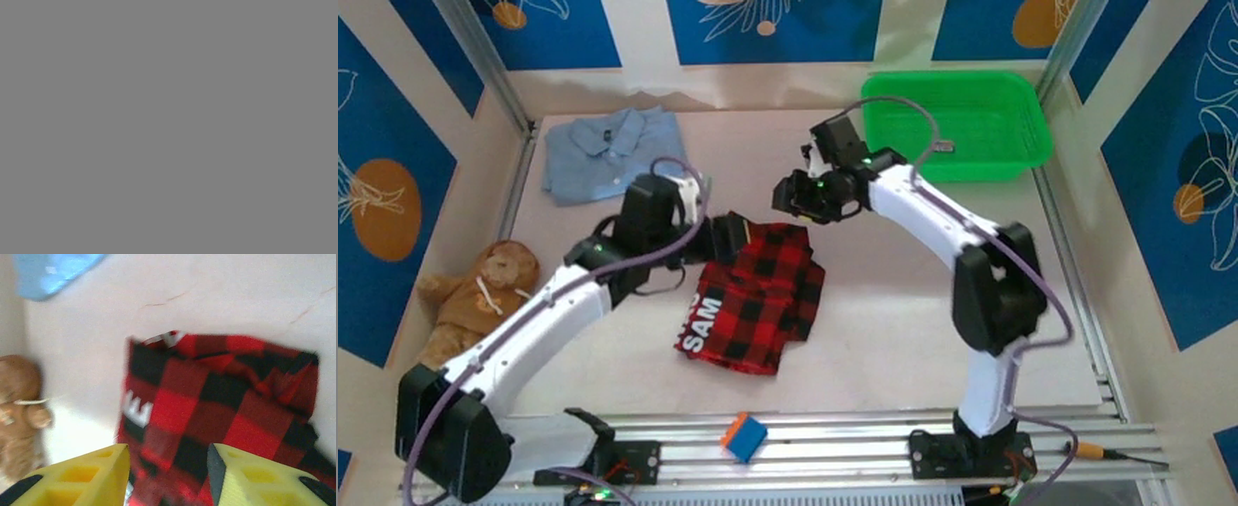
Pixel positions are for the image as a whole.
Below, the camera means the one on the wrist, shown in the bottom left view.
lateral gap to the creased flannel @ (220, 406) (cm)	right 4.5
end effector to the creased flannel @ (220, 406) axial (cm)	8.2
